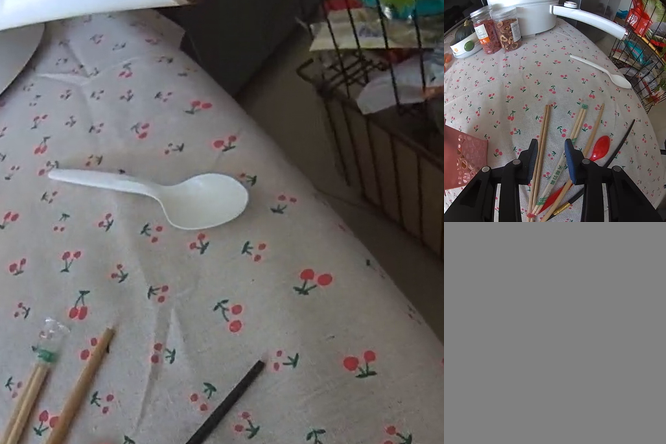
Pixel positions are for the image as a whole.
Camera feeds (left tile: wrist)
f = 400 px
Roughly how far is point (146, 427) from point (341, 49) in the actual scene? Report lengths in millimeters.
~334mm
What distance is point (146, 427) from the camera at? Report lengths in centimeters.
~20.2cm
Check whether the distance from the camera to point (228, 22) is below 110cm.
Yep
